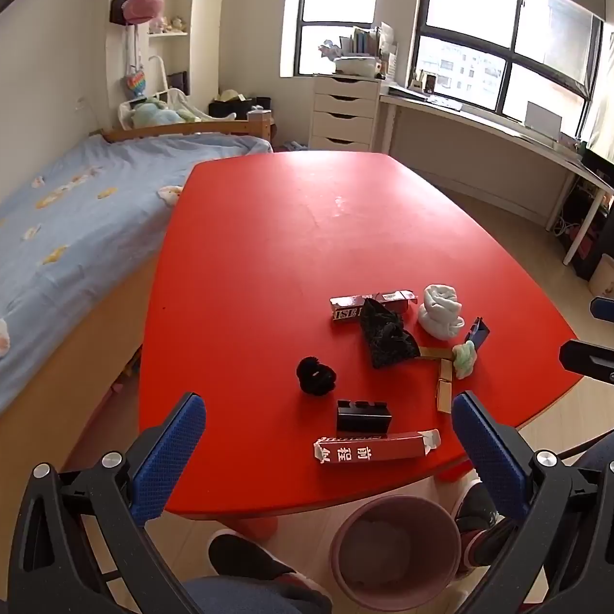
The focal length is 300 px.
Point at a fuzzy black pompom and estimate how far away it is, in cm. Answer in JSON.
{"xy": [316, 375], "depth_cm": 22.7}
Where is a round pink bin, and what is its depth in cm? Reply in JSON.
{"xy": [396, 547], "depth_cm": 47.2}
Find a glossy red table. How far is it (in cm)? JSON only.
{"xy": [278, 257], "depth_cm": 36.0}
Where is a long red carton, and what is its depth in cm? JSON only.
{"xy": [376, 448], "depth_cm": 19.4}
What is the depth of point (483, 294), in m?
0.345
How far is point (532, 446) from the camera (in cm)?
65.9
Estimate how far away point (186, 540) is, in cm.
46.2
